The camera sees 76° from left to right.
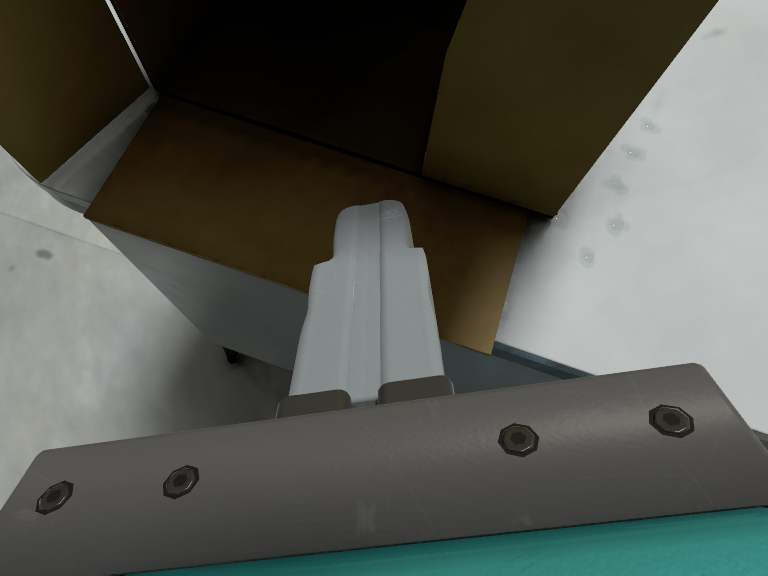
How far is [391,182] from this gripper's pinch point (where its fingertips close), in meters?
0.16

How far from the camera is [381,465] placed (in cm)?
6.1

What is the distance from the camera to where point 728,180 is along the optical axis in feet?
1.08

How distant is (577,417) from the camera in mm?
61

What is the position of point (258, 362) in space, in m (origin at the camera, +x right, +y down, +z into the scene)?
(-0.204, 0.121, 0.806)

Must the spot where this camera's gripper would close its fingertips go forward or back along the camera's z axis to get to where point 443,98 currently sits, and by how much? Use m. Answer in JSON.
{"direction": "forward", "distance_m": 0.091}

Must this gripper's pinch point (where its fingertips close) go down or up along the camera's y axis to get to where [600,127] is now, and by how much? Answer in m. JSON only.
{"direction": "up", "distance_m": 0.060}

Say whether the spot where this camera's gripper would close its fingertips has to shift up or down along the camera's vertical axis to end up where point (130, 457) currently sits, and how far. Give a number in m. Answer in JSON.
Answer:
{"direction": "down", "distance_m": 0.037}

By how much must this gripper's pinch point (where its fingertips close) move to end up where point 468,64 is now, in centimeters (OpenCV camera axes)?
(3.9, -8.6, 6.8)

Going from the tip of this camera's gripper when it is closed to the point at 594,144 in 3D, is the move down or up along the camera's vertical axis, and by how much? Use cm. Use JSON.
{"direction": "up", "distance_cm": 5.5}

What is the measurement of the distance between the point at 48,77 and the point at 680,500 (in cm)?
31.8

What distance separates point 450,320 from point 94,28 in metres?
0.25

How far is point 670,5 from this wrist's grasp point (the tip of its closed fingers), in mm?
133

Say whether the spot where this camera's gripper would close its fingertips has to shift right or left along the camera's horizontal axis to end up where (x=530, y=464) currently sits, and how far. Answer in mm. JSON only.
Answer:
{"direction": "right", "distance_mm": 19}

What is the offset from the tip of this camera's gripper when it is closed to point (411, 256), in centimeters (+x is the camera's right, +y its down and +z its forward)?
(0.8, 0.6, -3.7)

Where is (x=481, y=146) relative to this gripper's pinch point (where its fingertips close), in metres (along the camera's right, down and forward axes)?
(0.054, -0.062, 0.113)

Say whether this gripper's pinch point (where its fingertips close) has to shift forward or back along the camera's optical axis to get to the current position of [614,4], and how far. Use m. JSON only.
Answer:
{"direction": "forward", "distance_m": 0.025}

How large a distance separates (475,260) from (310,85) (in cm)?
16.2

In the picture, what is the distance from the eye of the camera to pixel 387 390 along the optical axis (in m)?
0.08

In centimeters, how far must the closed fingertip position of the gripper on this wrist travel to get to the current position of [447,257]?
14.3
